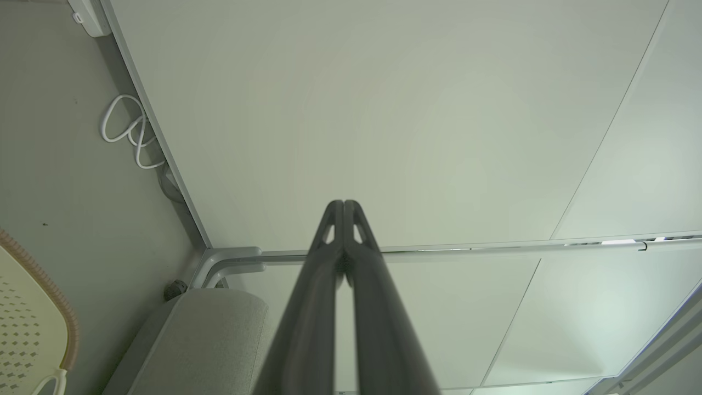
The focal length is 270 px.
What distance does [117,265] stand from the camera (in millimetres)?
598

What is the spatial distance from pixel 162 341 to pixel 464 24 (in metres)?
0.916

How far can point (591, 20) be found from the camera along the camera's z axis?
541 millimetres

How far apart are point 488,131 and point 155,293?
0.988 m

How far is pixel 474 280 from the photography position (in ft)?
3.240

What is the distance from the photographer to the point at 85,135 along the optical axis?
20.99 inches

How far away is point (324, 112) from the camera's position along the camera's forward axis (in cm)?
64.9

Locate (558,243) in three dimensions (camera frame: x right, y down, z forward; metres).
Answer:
(0.713, 0.187, 0.902)

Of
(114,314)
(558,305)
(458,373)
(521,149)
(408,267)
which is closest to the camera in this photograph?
(114,314)

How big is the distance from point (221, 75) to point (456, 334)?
132.8cm

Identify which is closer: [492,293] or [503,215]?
[503,215]

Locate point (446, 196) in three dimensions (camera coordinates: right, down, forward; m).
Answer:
(0.283, 0.023, 0.793)

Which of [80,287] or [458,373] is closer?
[80,287]

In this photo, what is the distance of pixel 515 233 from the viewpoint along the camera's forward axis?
0.881m

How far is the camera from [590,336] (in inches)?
47.92

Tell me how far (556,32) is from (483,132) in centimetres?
25.1

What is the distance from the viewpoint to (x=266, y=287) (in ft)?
3.329

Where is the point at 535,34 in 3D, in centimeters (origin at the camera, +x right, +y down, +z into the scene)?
(39.7, -33.1, 55.9)

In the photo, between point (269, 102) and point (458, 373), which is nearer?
point (269, 102)

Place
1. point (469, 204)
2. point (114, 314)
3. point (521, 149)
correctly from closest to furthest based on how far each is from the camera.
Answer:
point (114, 314)
point (521, 149)
point (469, 204)

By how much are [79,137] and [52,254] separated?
231 mm

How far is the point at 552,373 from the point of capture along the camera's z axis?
1443 mm

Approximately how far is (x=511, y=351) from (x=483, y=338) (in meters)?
0.225
